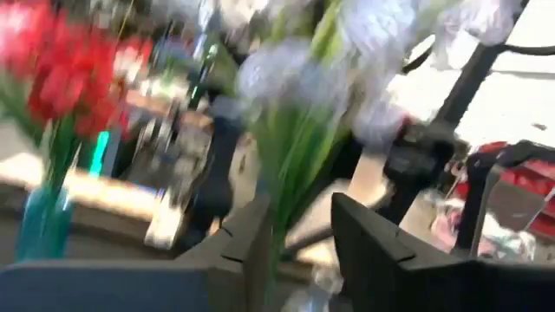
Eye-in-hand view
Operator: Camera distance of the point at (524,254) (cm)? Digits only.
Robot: 214.0
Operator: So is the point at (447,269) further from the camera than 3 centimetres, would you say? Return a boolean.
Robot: True
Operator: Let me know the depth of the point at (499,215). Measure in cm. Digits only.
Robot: 267.5
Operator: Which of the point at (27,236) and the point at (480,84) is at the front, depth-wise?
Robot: point at (27,236)
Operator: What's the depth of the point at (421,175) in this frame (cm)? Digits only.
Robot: 19.6
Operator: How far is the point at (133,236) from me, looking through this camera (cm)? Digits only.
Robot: 50.8
